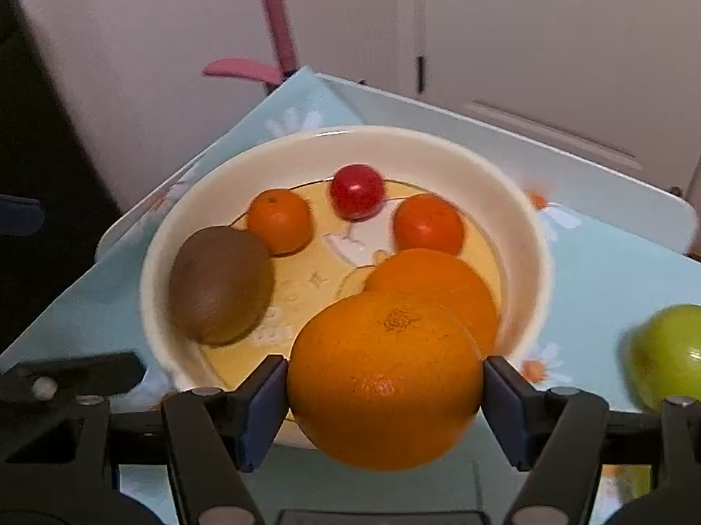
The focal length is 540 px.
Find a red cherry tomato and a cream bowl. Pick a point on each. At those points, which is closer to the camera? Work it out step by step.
Red cherry tomato: pixel (356, 190), depth ≈ 29.4 cm
Cream bowl: pixel (525, 244), depth ≈ 26.3 cm
Compare the depths: 26.3 < 29.4
Closer: cream bowl
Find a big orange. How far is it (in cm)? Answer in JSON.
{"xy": [385, 380], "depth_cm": 11.8}
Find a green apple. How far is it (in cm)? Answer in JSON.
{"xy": [684, 356], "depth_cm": 19.5}
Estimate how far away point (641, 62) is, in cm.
102.8
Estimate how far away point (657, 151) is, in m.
1.145
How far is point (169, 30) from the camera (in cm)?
75.3
